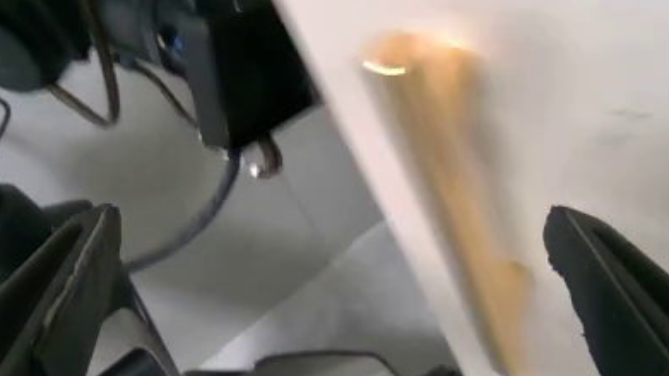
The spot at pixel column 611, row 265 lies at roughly 101 mm from the camera.
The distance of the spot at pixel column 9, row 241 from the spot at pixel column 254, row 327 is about 573 mm.
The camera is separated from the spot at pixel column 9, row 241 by 471 mm.
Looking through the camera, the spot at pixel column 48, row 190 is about 692 mm away.
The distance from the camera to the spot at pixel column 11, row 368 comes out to 72 mm.
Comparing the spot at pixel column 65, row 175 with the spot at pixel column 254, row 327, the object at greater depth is the spot at pixel column 254, row 327.
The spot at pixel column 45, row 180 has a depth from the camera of 683 mm.
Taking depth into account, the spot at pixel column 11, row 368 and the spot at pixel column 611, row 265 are 98 mm apart.
